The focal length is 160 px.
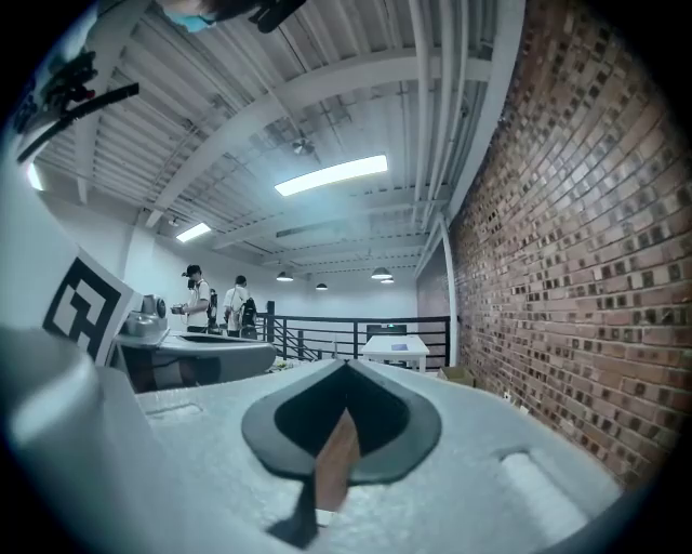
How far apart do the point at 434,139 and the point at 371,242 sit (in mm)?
2984

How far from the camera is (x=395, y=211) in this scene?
3139 mm

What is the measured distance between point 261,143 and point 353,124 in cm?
106.5

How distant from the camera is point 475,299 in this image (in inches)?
62.35

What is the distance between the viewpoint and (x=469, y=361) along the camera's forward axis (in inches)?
63.42

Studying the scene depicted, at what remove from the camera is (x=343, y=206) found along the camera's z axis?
8.612 ft

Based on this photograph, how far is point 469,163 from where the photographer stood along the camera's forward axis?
4.176 feet

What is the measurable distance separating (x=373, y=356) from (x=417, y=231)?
345.1 cm

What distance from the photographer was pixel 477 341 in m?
1.485

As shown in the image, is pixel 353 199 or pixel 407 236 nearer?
pixel 353 199

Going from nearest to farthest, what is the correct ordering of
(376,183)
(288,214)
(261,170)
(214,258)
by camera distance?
1. (261,170)
2. (376,183)
3. (288,214)
4. (214,258)

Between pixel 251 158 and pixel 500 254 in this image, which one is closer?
pixel 500 254

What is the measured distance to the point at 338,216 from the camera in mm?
2690

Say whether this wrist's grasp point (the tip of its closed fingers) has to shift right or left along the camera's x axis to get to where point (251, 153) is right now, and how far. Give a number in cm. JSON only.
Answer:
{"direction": "left", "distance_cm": 118.4}

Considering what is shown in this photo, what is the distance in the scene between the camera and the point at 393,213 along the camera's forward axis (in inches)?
124.11

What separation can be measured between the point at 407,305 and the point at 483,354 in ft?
14.714

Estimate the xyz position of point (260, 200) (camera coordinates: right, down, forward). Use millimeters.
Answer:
(-1565, -1384, 2563)

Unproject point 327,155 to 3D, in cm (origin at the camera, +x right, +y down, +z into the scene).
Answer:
(-26.2, -153.5, 176.1)

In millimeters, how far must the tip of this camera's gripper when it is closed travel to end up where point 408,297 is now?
6066

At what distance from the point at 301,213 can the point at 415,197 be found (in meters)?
2.000

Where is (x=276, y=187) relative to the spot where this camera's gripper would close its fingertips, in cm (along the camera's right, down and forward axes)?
(-75.5, -101.7, 142.9)

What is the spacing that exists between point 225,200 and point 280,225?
1.137 m

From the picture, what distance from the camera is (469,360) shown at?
1.621 meters

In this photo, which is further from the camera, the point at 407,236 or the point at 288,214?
the point at 407,236

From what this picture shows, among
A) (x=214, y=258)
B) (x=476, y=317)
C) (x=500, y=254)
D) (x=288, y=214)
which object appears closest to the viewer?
(x=500, y=254)

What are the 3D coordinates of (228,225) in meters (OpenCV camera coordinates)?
(-2.809, -1.246, 3.279)

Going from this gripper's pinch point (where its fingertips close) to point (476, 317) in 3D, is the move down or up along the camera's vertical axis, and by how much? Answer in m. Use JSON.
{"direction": "down", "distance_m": 0.384}
